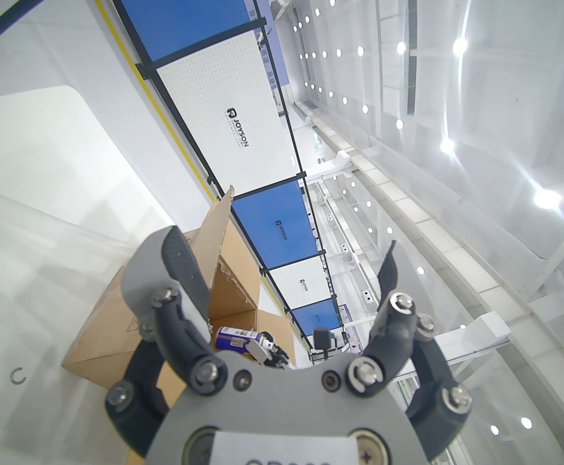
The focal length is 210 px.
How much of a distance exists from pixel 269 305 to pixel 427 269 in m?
7.201

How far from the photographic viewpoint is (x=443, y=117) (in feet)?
23.453

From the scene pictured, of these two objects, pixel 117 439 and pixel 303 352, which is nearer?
pixel 117 439

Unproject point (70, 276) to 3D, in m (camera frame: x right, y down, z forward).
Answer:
(-0.332, 0.068, 0.302)

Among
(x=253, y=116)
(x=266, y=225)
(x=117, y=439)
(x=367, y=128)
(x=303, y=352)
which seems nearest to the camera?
(x=117, y=439)

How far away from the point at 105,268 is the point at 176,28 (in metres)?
2.233

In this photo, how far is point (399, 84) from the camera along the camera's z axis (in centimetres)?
795.6

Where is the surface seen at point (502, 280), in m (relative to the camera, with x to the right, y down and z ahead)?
(7.176, 1.606, 6.561)

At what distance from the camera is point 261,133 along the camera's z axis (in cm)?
225.3

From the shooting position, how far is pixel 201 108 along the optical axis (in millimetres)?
2021

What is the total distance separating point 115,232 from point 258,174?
2.258 metres

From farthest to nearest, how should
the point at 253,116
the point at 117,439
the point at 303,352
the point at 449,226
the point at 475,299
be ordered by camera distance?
the point at 449,226 > the point at 475,299 > the point at 303,352 > the point at 253,116 > the point at 117,439

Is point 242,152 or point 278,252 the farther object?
point 278,252

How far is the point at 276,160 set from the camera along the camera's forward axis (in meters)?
2.470

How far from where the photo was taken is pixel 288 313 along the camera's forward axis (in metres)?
4.717

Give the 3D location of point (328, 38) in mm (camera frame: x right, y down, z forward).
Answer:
(2043, -9889, 10208)

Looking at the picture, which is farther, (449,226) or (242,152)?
(449,226)

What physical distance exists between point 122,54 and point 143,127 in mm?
617

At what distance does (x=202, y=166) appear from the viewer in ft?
7.987

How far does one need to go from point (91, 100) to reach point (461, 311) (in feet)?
33.014

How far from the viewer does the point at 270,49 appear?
1803mm

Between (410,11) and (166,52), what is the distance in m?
9.255

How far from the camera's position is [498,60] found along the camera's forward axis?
500.3cm
